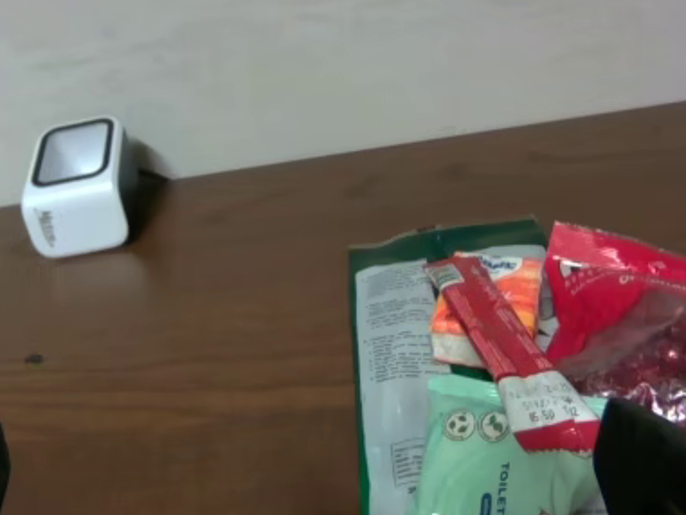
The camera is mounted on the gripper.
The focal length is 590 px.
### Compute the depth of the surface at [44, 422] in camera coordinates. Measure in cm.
around 34.3 cm

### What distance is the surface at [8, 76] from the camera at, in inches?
around 21.9 in

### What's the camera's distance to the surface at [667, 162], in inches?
around 19.9 in

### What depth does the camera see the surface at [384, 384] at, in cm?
around 31.8 cm

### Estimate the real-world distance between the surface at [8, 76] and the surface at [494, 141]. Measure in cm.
around 49.2 cm

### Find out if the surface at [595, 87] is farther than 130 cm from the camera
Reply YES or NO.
NO

